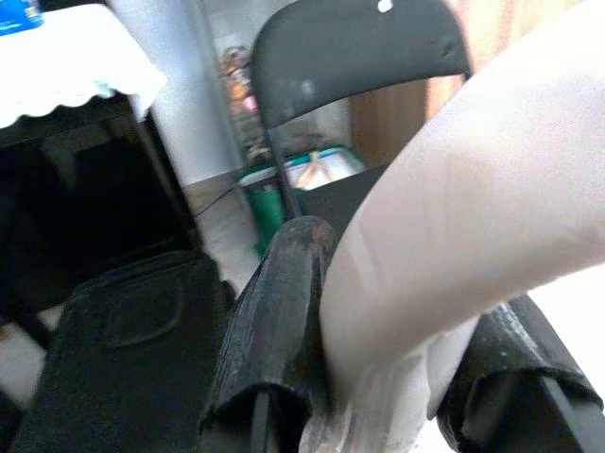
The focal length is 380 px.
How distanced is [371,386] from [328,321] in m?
0.01

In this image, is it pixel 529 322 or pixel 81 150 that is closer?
pixel 529 322

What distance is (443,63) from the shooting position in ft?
2.37

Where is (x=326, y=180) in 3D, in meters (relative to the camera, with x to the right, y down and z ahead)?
(0.065, -0.112, 1.077)

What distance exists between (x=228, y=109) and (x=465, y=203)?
1105mm

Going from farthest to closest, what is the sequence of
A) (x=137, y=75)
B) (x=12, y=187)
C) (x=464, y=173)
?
(x=12, y=187) > (x=137, y=75) > (x=464, y=173)

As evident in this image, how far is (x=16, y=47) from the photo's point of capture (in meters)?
0.59

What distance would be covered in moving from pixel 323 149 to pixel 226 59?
404 mm

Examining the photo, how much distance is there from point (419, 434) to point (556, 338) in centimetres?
2.8

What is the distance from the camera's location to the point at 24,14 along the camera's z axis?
64.5cm

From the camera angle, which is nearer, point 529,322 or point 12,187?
point 529,322

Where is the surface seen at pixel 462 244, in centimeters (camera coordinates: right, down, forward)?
(2.4, 0.4, 5.8)

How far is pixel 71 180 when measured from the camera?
0.89 m

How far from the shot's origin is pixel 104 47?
2.037 feet

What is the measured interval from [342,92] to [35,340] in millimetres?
855

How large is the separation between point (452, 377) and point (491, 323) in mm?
11

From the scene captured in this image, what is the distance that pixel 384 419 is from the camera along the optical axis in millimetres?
63

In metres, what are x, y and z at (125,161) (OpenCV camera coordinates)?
(-0.426, -0.140, 0.907)

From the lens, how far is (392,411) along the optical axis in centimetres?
6.2

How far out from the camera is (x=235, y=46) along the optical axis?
1256 mm

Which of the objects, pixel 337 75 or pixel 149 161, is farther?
pixel 149 161

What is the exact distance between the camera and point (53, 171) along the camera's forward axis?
0.87 meters

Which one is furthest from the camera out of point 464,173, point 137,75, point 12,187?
point 12,187
